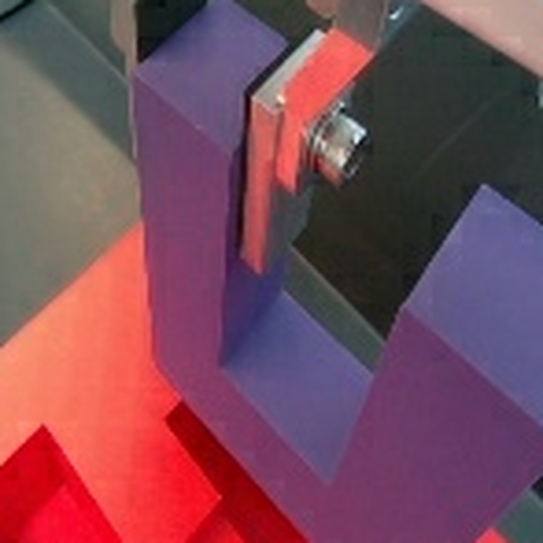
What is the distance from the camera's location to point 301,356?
18.1 cm

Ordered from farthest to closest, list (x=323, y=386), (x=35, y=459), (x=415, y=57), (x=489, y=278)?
1. (x=415, y=57)
2. (x=35, y=459)
3. (x=323, y=386)
4. (x=489, y=278)

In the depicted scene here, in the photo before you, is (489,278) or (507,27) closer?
(507,27)

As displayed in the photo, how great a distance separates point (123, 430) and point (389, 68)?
0.17m

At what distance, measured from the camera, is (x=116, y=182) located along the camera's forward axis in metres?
0.34

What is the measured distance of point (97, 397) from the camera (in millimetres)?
216

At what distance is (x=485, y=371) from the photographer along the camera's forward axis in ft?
0.35

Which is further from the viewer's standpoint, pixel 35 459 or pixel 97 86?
pixel 97 86

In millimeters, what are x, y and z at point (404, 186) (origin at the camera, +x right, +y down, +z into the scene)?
(61, -30, 283)

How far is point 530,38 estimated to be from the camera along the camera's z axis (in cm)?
7.0

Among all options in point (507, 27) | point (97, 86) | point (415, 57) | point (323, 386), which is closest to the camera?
point (507, 27)

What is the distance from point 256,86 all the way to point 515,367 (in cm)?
6.7

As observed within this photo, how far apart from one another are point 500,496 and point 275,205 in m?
0.06

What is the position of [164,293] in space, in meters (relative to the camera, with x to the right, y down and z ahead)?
(-0.033, 0.005, 0.175)

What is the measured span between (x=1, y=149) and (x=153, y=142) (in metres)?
0.24

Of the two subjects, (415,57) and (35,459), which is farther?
(415,57)

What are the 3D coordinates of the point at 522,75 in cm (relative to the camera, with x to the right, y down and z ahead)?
(9.6, -5.7, 24.2)

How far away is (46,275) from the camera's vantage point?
0.988 ft

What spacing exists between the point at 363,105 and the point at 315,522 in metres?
0.16

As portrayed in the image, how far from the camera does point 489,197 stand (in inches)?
4.89

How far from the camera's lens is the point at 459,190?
268 mm

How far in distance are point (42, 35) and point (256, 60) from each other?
0.31m

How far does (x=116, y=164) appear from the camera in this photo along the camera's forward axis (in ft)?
1.13
